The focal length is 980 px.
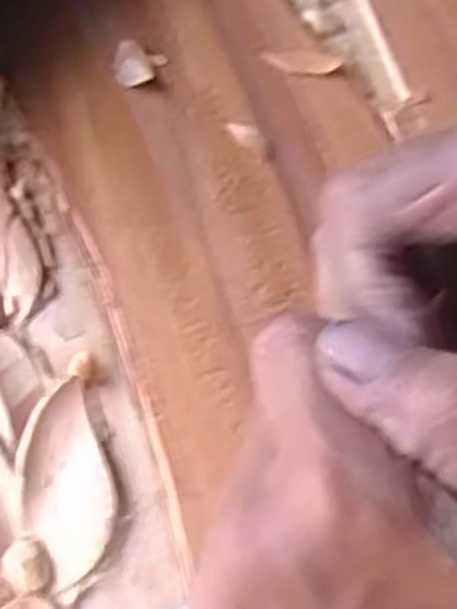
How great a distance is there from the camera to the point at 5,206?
1.207ft

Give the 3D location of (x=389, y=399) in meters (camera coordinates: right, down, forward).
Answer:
(0.035, 0.021, 0.215)

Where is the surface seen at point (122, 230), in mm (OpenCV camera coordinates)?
(-40, -27, 365)

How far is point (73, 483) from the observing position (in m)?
0.316

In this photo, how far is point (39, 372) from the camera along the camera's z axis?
33.7 cm

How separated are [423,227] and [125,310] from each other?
0.150 meters

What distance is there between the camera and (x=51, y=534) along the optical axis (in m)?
0.307

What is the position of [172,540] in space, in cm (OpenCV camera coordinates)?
(-1.8, 7.6, 31.0)

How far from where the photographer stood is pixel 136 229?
0.366 meters

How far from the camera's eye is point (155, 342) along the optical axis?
342 mm

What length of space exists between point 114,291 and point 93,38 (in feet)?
0.391

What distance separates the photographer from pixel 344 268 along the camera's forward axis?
0.246 m

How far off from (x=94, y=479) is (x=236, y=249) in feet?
0.335

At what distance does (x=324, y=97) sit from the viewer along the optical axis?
1.320 feet

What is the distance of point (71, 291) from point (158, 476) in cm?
7.7

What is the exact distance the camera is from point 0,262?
356 mm

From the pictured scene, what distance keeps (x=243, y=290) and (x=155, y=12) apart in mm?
139

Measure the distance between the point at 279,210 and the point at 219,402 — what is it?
0.083m
